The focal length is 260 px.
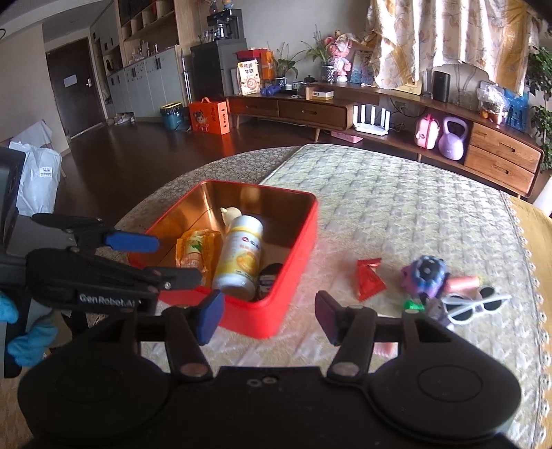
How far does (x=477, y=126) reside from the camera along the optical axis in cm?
102.0

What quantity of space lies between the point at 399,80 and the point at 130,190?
2049mm

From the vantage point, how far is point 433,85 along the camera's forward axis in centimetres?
125.1

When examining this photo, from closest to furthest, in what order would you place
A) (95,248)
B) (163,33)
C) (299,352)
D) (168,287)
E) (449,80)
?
(168,287), (95,248), (299,352), (449,80), (163,33)

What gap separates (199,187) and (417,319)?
14.04 inches

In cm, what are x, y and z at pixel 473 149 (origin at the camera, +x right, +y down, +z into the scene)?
(120.5, -51.2, 111.5)

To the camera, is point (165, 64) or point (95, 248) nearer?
point (95, 248)

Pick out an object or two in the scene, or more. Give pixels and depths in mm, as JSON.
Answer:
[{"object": "red packet", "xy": [369, 280], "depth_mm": 273}, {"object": "purple toy", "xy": [426, 276], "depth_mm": 234}, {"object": "bottle", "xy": [240, 257], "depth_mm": 268}]

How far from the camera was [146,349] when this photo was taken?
0.786 feet

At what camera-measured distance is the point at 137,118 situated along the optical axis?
3.34 meters

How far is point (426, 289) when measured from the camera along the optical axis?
0.761 ft

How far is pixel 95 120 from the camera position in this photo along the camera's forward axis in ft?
12.81

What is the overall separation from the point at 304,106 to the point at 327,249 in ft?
5.57

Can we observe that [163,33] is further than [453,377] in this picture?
Yes

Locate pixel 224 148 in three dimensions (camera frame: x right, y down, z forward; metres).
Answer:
(-0.370, -0.697, 1.964)

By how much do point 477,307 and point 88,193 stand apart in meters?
2.36

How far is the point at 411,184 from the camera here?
0.45m

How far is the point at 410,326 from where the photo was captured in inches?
2.89
